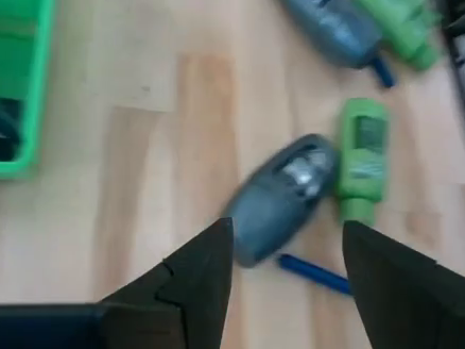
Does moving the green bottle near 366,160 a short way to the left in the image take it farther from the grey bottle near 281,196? no
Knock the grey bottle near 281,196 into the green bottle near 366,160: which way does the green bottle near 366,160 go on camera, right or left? right
